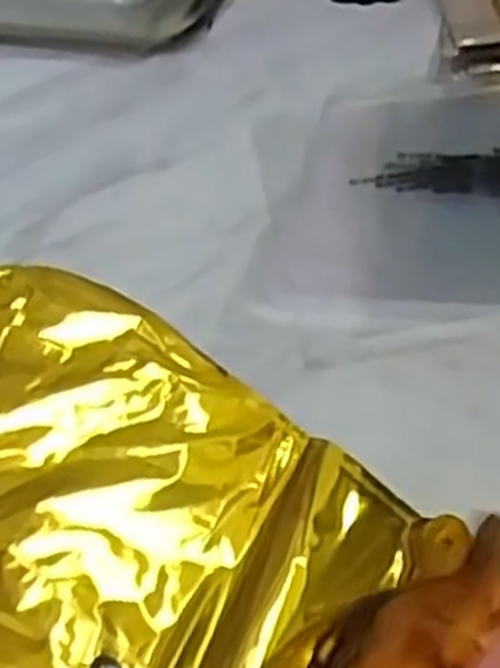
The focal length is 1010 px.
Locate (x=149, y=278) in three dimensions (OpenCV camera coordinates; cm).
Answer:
(-4.5, -2.5, 45.8)

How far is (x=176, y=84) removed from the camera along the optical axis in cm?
60.3

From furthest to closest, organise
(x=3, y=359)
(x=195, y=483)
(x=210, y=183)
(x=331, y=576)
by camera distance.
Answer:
(x=210, y=183) → (x=3, y=359) → (x=195, y=483) → (x=331, y=576)

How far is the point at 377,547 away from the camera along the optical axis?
0.32m

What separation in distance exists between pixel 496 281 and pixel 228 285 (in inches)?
4.58

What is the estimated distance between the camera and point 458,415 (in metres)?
0.38

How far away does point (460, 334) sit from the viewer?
1.311 feet

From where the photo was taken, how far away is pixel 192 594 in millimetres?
322

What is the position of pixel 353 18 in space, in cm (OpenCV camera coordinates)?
(6.7, -20.4, 64.7)

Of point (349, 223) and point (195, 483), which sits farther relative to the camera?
point (349, 223)

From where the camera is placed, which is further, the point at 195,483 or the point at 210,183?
the point at 210,183

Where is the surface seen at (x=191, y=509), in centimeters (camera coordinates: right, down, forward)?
(-2.0, 6.0, 34.7)

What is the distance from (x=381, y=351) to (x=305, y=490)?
0.08 meters

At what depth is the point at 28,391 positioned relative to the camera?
1.298ft

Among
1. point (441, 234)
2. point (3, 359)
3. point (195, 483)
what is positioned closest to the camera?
point (195, 483)

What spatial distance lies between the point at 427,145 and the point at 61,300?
20.4cm

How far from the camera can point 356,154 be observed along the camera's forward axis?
50.9 centimetres

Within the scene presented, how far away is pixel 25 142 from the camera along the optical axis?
21.95 inches

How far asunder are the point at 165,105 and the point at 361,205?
6.29 inches

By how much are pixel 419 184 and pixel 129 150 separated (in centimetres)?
16.0

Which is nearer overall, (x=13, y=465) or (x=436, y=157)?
(x=13, y=465)

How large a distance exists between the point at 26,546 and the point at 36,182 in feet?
0.80

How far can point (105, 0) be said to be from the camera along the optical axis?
0.60m
